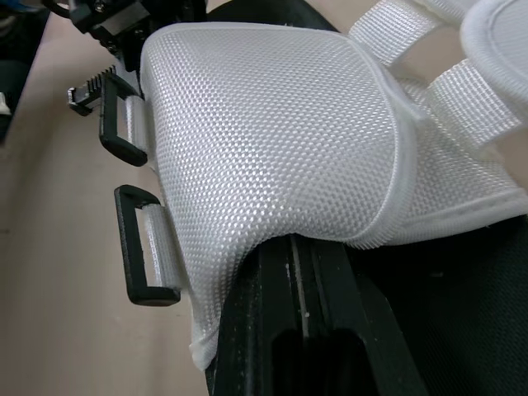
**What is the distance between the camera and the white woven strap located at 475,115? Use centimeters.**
About 9.3 cm

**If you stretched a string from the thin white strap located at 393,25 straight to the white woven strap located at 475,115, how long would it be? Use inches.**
About 1.9 in

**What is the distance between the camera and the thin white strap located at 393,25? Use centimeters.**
About 11.9 cm

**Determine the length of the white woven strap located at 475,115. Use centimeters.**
About 2.6 cm

